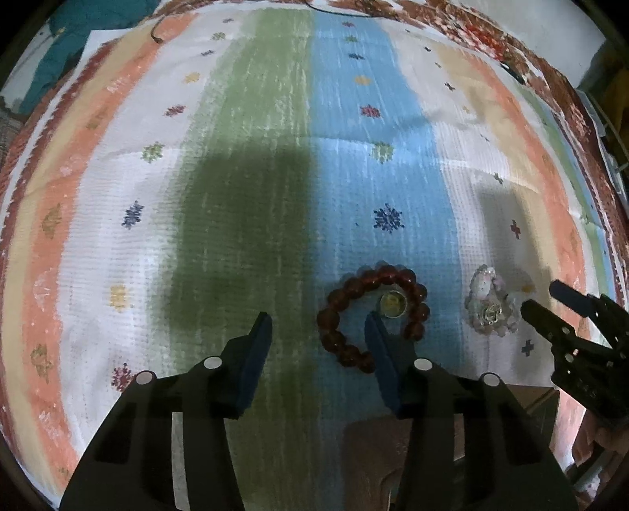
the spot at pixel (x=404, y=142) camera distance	0.187 m
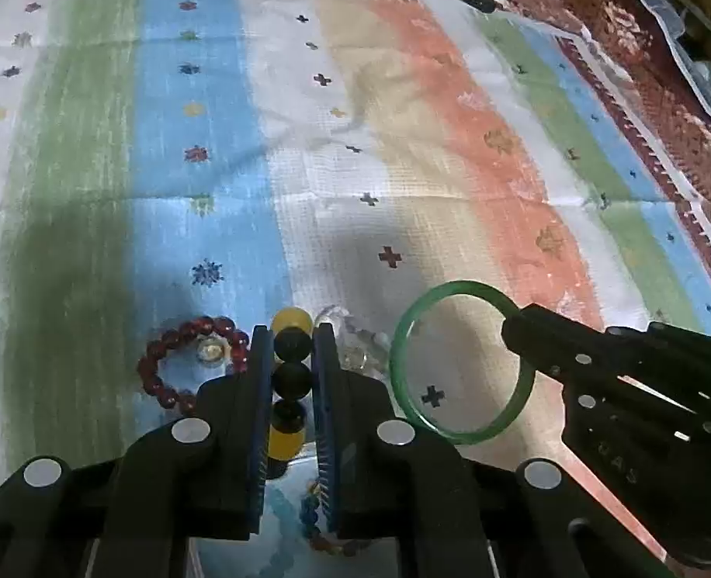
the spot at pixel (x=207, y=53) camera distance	0.438 m
